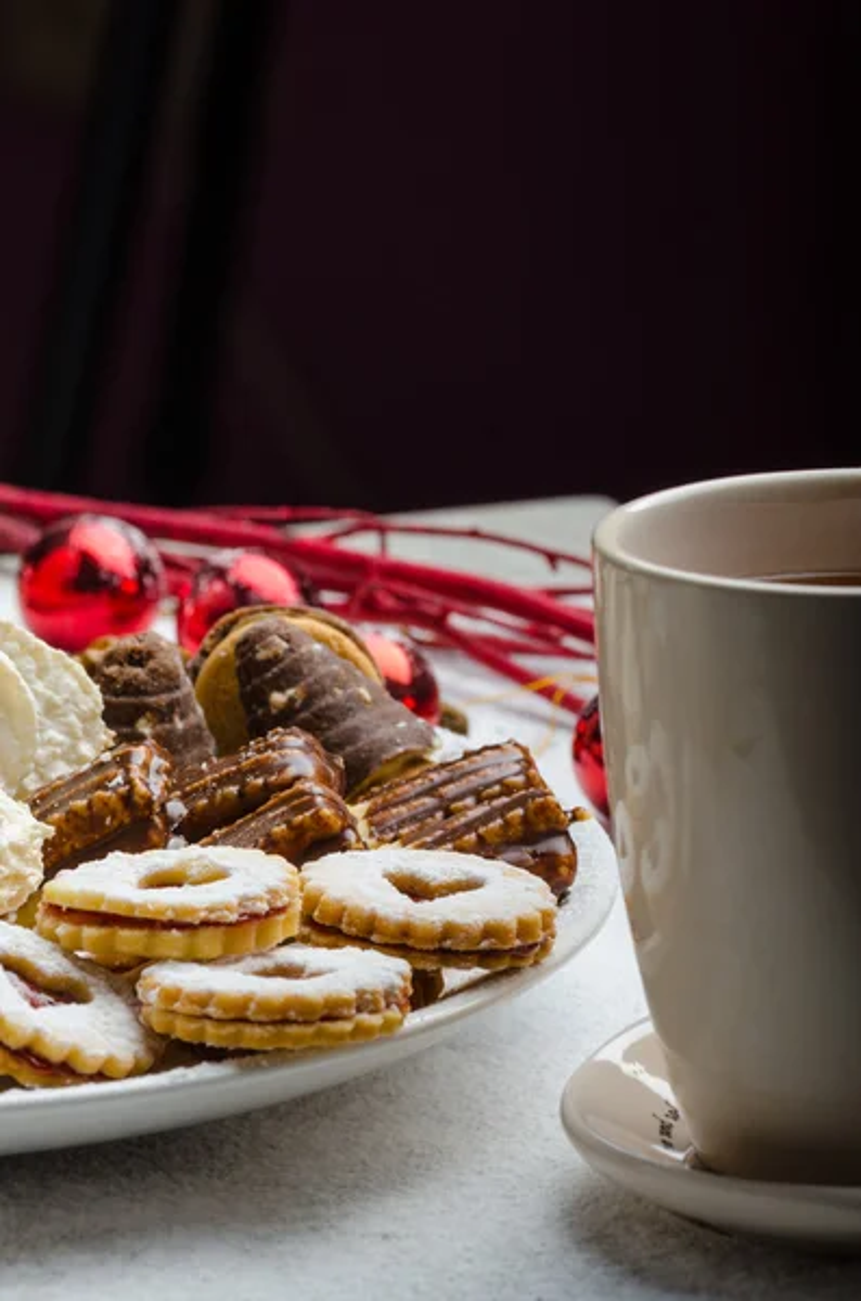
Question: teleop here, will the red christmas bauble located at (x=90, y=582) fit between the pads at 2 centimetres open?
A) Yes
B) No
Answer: B) No

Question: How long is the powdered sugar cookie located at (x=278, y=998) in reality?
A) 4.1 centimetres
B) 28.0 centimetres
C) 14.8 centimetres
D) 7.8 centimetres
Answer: A) 4.1 centimetres

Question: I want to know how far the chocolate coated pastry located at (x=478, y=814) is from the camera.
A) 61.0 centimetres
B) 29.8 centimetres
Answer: A) 61.0 centimetres

